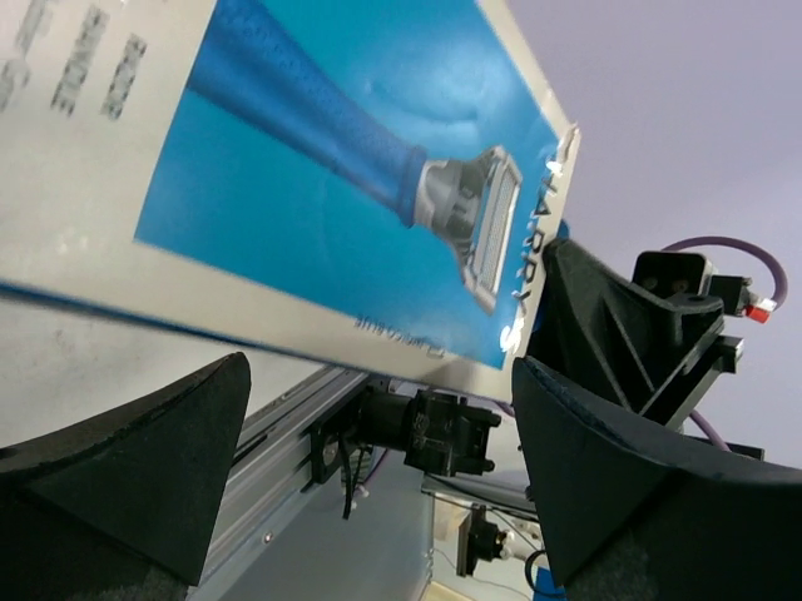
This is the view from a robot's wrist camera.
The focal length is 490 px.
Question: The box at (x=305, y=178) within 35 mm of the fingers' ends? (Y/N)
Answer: N

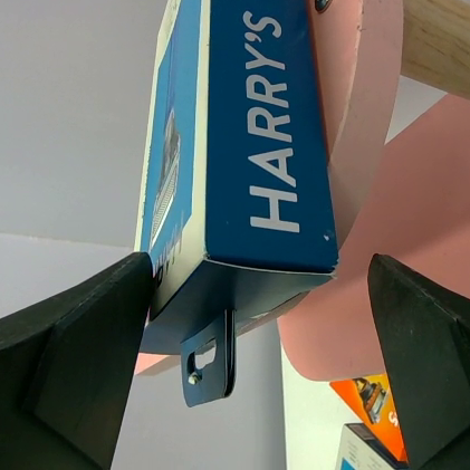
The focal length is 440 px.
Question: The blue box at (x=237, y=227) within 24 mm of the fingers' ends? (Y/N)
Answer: N

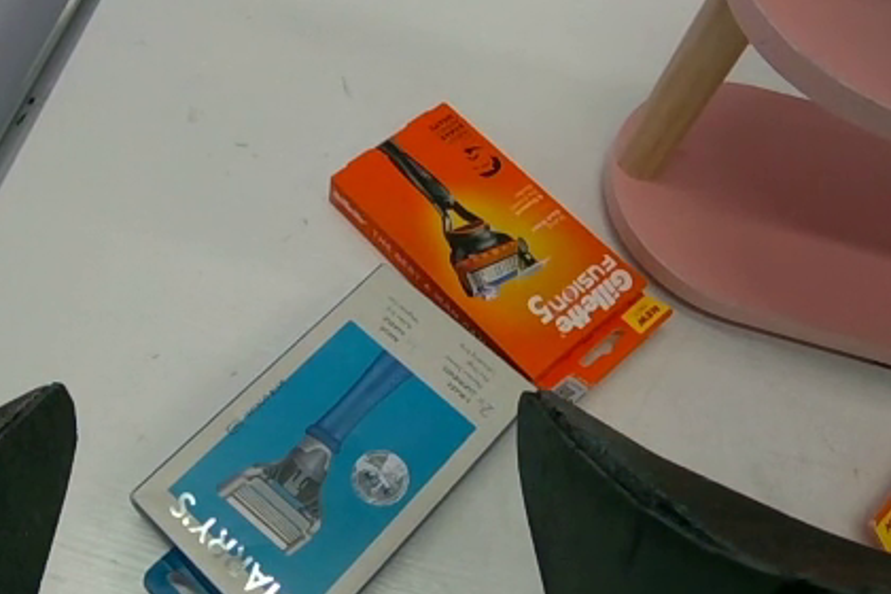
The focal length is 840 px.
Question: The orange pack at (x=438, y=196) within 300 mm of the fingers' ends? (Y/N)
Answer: N

